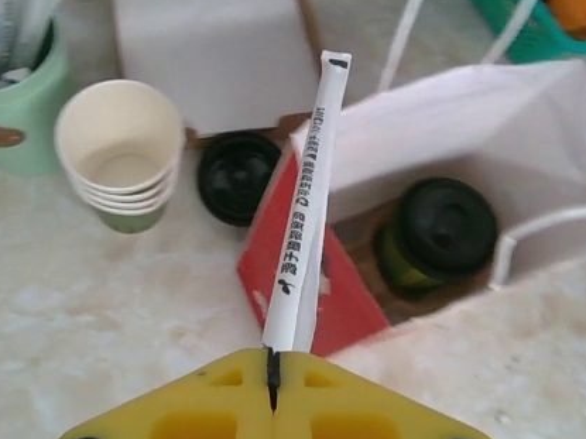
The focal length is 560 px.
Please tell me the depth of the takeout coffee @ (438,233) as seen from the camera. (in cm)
45.1 cm
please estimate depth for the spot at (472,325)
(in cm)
56.9 cm
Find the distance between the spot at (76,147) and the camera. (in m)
0.417 m
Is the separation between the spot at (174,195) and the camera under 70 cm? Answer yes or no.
yes
